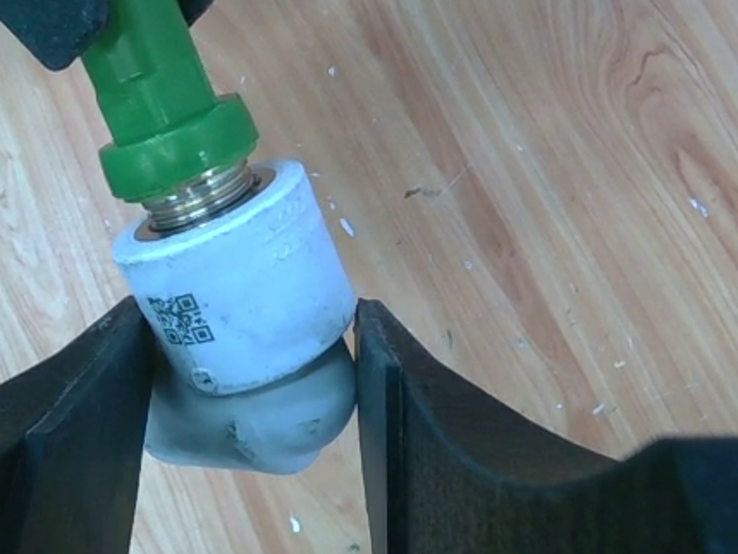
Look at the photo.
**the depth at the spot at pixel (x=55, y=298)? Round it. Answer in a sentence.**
The z-distance from the camera to the spot at pixel (x=55, y=298) is 0.31 meters.

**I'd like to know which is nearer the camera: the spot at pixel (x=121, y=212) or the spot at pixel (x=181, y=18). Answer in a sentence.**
Comparing how far the spot at pixel (x=121, y=212) and the spot at pixel (x=181, y=18) are from the camera, the nearer is the spot at pixel (x=181, y=18).

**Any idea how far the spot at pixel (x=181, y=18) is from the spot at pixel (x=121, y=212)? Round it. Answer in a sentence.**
The spot at pixel (x=181, y=18) and the spot at pixel (x=121, y=212) are 0.21 meters apart.

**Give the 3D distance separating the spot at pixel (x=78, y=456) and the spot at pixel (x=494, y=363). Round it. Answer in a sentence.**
The straight-line distance between the spot at pixel (x=78, y=456) and the spot at pixel (x=494, y=363) is 0.25 meters.

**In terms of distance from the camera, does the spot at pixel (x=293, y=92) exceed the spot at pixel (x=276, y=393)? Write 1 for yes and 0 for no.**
1

